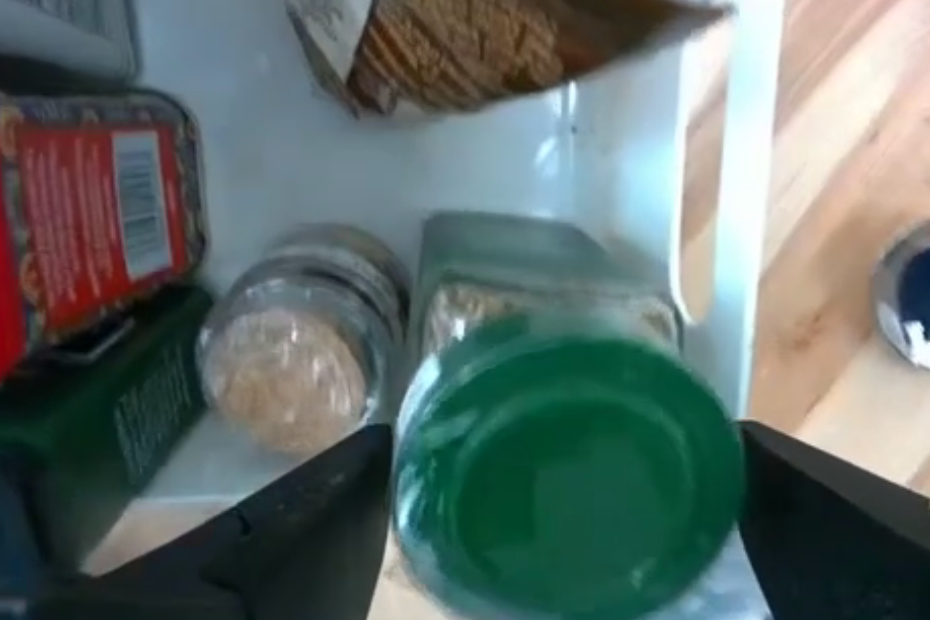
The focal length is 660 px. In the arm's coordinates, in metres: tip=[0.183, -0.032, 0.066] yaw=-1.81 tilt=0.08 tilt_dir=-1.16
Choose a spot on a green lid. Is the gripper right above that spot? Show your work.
Green lid: pixel (570, 489)
Spot straight below the gripper: (562, 449)
Offset right in the image ≈ -0.004 m
Offset up in the image ≈ 0.007 m, after correcting for the viewing angle (in raw pixels, the point is below the landing spot)
Image right, in the arm's axes = (cos(yaw), sin(yaw)) = (cos(-1.81), sin(-1.81)) = (-0.237, -0.972)
Image up, in the arm's axes = (-sin(yaw), cos(yaw)) = (0.972, -0.237)
Move = offset right × image right + offset up × image up = -0.004 × (-0.237, -0.972) + 0.007 × (0.972, -0.237) = (0.008, 0.002) m
Target = tip + move = (0.183, -0.032) + (0.008, 0.002) = (0.191, -0.030) m
Distance to move = √(0.008² + 0.002²) = 0.008 m
Lined up (within 0.02 m)? 0.008 < 0.02, so yes
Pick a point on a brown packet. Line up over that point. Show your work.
Brown packet: pixel (436, 37)
Spot straight below the gripper: (562, 449)
Offset right in the image ≈ -0.020 m
Offset up in the image ≈ 0.063 m
Image right, in the arm's axes = (cos(yaw), sin(yaw)) = (cos(-1.81), sin(-1.81)) = (-0.237, -0.972)
Image up, in the arm's axes = (-sin(yaw), cos(yaw)) = (0.972, -0.237)
Move = offset right × image right + offset up × image up = -0.020 × (-0.237, -0.972) + 0.063 × (0.972, -0.237) = (0.066, 0.005) m
Target = tip + move = (0.183, -0.032) + (0.066, 0.005) = (0.249, -0.027) m
Distance to move = √(0.066² + 0.005²) = 0.066 m
Lined up before the move (within 0.02 m)? 0.066 ≥ 0.02, so no
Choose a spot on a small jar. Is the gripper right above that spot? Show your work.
Small jar: pixel (304, 329)
Spot straight below the gripper: (562, 449)
Offset right in the image ≈ -0.046 m
Offset up in the image ≈ 0.016 m
Image right, in the arm's axes = (cos(yaw), sin(yaw)) = (cos(-1.81), sin(-1.81)) = (-0.237, -0.972)
Image up, in the arm's axes = (-sin(yaw), cos(yaw)) = (0.972, -0.237)
Move = offset right × image right + offset up × image up = -0.046 × (-0.237, -0.972) + 0.016 × (0.972, -0.237) = (0.026, 0.041) m
Target = tip + move = (0.183, -0.032) + (0.026, 0.041) = (0.209, 0.009) m
Distance to move = √(0.026² + 0.041²) = 0.049 m
Lined up (within 0.02 m)? 0.049 ≥ 0.02, so no
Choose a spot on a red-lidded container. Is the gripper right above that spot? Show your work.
Red-lidded container: pixel (25, 197)
Spot straight below the gripper: (562, 449)
Offset right in the image ≈ -0.085 m
Offset up in the image ≈ 0.041 m
Image right, in the arm's axes = (cos(yaw), sin(yaw)) = (cos(-1.81), sin(-1.81)) = (-0.237, -0.972)
Image up, in the arm's axes = (-sin(yaw), cos(yaw)) = (0.972, -0.237)
Move = offset right × image right + offset up × image up = -0.085 × (-0.237, -0.972) + 0.041 × (0.972, -0.237) = (0.060, 0.073) m
Target = tip + move = (0.183, -0.032) + (0.060, 0.073) = (0.243, 0.041) m
Distance to move = √(0.060² + 0.073²) = 0.094 m
Lined up (within 0.02 m)? 0.094 ≥ 0.02, so no
